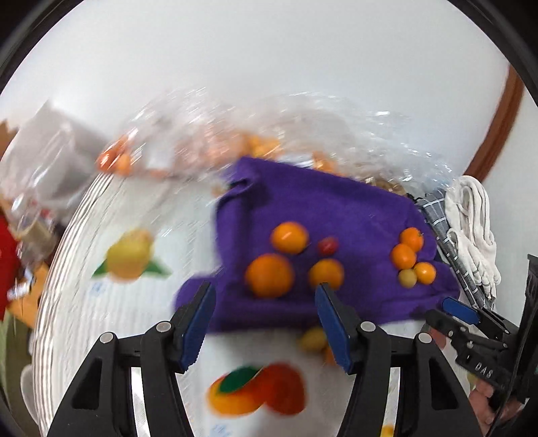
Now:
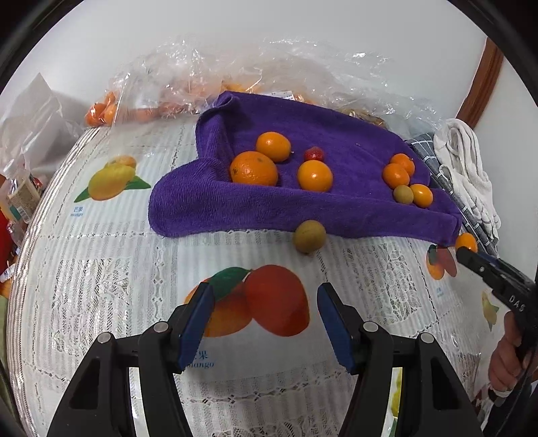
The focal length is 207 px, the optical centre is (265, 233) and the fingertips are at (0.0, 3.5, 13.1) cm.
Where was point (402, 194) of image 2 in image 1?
[406, 280]
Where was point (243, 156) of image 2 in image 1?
[261, 261]
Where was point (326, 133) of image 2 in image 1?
[342, 206]
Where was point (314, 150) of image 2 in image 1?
[329, 240]
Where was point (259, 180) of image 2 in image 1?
[275, 291]
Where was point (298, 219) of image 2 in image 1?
[309, 321]
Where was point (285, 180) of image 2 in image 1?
[300, 275]
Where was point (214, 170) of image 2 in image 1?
[233, 286]
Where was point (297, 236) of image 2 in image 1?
[305, 339]
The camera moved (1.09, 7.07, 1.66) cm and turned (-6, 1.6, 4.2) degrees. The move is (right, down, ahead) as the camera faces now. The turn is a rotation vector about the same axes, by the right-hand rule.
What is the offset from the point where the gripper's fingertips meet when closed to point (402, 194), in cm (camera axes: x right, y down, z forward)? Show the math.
Same point in image 1: (406, 280)
Lens distortion: too large to triangulate
Depth by eye ≈ 21.0 cm
Right of the camera ≈ 16.8 cm
Down from the camera ≈ -4.8 cm
Offset = (right, down, depth) − fingertips = (16.8, -4.8, 21.0) − (0.0, 3.5, 13.1) = (16.8, -8.3, 7.9) cm
Would closing now pinch that exact spot? no
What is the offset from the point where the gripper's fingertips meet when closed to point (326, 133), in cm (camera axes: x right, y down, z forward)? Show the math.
Same point in image 1: (342, 206)
Lens distortion: too large to triangulate
Depth by eye ≈ 28.2 cm
Right of the camera ≈ 9.4 cm
Down from the camera ≈ -15.3 cm
Offset = (right, down, depth) − fingertips = (9.4, -15.3, 28.2) − (0.0, 3.5, 13.1) = (9.4, -18.8, 15.1) cm
Would closing now pinch that exact spot? no
